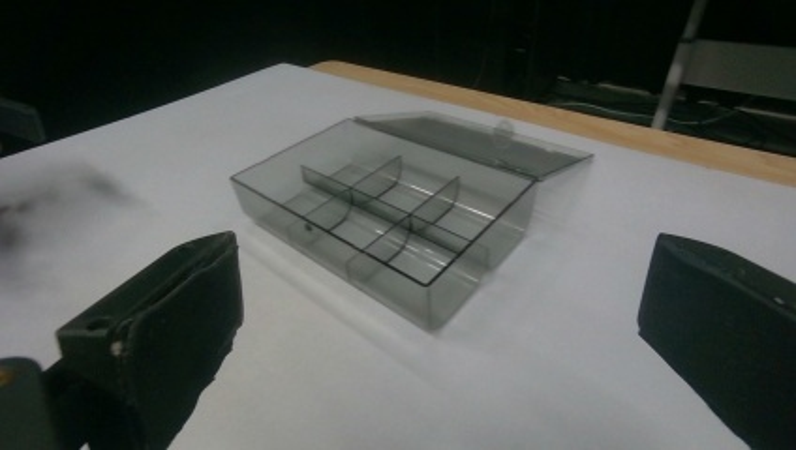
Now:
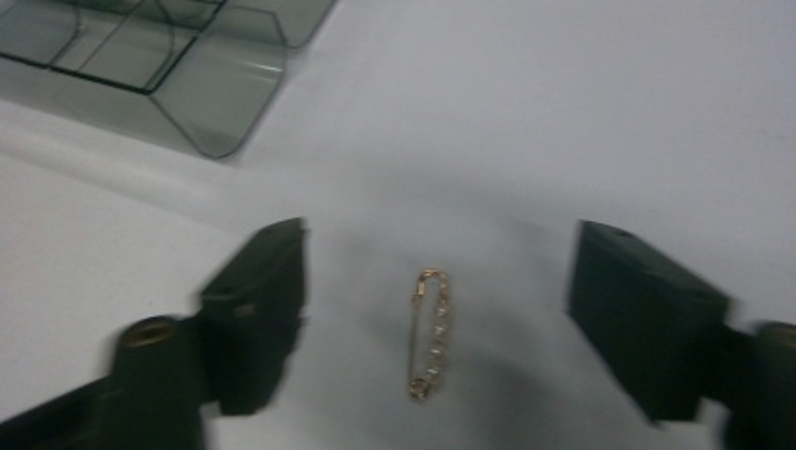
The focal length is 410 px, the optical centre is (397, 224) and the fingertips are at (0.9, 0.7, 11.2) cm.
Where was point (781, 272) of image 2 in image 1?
out of view
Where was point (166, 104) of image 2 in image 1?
[431, 295]
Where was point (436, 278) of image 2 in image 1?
out of view
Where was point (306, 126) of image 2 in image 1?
[491, 324]
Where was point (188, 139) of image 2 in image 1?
[425, 315]
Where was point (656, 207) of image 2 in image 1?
out of view
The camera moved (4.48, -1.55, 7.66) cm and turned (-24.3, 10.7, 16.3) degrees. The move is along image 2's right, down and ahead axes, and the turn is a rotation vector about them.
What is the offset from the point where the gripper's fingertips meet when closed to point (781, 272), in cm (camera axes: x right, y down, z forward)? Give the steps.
Same point in image 1: out of view, so can't triangulate
Estimated depth ≈ 12.1 cm
Right of the camera ≈ 11.5 cm
Down from the camera ≈ 1.4 cm
Offset = (right, down, depth) - fingertips = (11.5, 1.4, 12.1) - (0.9, 0.7, 11.2) = (10.6, 0.7, 0.9) cm
Would the fingertips close on that exact spot? no
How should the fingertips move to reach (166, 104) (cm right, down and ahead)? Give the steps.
Same point in image 1: (431, 295)
Lens distortion: small
With the camera's turn undone = (431, 295) rotated by (24.3, -10.7, -16.3) degrees = (348, 118)
Parallax in x = 348 - 166 = 182 px
Pixels from centre = 348 - 397 = -49 px
Depth = (focal length · move right - pixels from centre · move ahead) / parallax = (410 · 4.48 - (-49) · 7.66) / 182 = (1836.8 - (-375.34)) / 182 = 2212.14 / 182 = 12.2 cm
Right of the camera = (x - centre x) · depth / focal length = (166 - 397) · 12.2 / 410 = -6.9 cm
Down from the camera = (y - centre y) · depth / focal length = (104 - 224) · 12.2 / 410 = -3.6 cm
Offset = (right, down, depth) - fingertips = (-6.9, -3.6, 12.2) - (0.9, 0.7, 11.2) = (-7.8, -4.3, 1.0) cm
Would the fingertips close on that exact spot? no
